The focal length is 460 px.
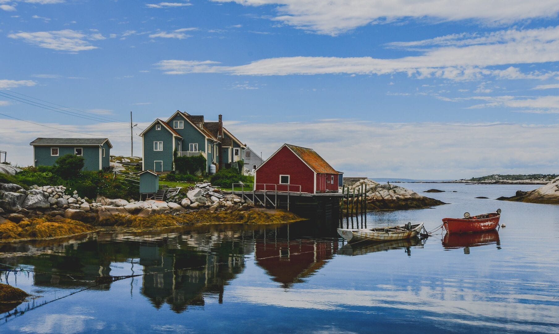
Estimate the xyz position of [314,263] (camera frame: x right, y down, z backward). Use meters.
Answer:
(1.70, 4.68, -22.47)

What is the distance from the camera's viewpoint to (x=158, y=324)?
13188 mm

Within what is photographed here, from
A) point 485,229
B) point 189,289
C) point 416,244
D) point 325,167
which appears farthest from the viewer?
point 325,167

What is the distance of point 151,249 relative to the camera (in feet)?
83.0

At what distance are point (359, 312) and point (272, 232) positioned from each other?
67.0ft

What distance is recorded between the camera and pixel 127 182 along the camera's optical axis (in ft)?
145

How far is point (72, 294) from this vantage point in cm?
1581

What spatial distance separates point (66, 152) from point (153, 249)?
1203 inches

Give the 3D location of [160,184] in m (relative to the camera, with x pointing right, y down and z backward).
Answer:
(-11.97, 1.75, -46.41)

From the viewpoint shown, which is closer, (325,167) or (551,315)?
(551,315)

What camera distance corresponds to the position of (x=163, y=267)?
20438 mm

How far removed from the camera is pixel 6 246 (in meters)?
25.2

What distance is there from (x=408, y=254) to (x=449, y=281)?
7.03 m

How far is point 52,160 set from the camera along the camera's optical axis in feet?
166

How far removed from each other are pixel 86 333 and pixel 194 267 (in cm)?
806

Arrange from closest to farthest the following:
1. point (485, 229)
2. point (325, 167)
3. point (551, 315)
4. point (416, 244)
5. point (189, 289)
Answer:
point (551, 315) < point (189, 289) < point (416, 244) < point (485, 229) < point (325, 167)

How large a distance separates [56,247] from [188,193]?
17488mm

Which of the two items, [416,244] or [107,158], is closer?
[416,244]

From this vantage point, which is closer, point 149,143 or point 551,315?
point 551,315

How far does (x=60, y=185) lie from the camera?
41.1 m

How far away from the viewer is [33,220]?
31.0 meters

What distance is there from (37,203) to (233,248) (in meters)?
17.7

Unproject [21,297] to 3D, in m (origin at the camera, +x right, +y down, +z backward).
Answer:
(-8.38, 4.26, -15.04)
